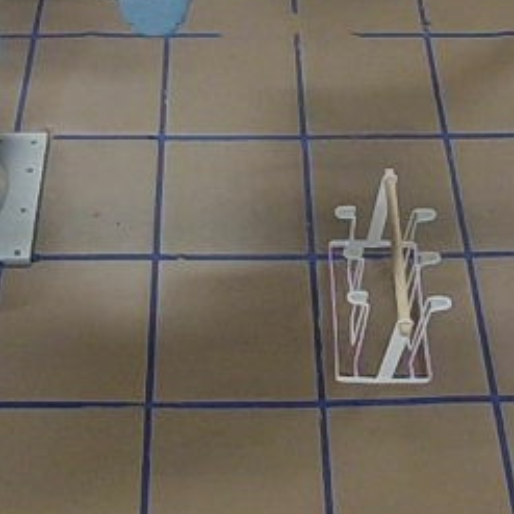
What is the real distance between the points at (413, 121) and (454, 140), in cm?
7.8
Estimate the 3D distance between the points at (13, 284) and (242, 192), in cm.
38.6
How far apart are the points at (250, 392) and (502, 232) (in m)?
0.48
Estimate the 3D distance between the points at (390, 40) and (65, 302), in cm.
76.4
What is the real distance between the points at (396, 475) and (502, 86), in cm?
73.8
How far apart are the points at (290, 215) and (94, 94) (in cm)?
42.2
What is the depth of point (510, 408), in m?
1.05
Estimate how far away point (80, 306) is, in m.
1.14
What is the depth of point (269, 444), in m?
1.03
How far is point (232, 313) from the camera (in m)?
1.13
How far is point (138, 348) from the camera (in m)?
1.10
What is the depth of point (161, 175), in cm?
125.7
